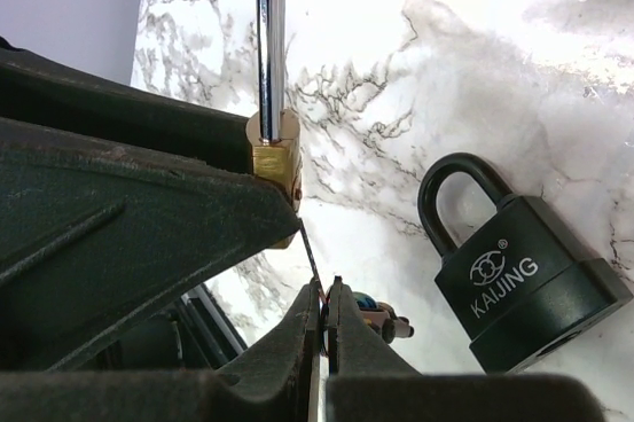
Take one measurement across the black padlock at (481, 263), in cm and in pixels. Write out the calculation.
Real size ~ 5.3 cm
Edges: (440, 289), (558, 217)
Size in the image = sqrt((558 - 440)**2 + (289 - 217)**2) = 138 px
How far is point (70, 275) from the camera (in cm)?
9.7
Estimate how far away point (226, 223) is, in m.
0.096
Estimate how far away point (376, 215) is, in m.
0.241
